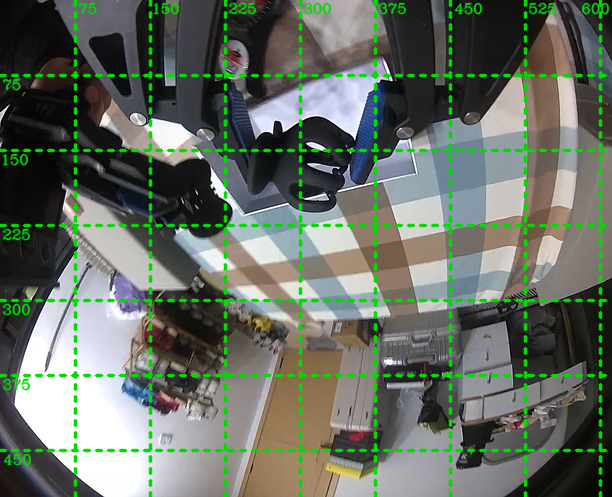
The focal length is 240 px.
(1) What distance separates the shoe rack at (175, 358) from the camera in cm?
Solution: 124.1
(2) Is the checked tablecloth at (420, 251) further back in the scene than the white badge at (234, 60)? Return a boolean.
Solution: true
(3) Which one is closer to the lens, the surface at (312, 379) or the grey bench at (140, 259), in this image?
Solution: grey bench at (140, 259)
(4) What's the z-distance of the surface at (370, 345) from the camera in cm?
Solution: 142.2
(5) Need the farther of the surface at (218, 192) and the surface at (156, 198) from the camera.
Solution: surface at (218, 192)
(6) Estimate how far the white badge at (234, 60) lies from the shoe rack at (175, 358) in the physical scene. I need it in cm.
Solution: 166.4
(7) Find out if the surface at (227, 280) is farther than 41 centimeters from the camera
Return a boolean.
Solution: true
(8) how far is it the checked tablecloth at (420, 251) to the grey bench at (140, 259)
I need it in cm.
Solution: 57.2
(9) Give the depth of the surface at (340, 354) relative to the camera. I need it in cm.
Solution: 200.6
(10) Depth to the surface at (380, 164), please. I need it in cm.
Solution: 21.1
